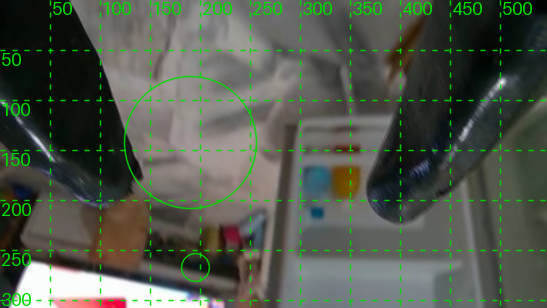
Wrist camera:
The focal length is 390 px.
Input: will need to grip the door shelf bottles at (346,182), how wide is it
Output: About 6.1 centimeters across.
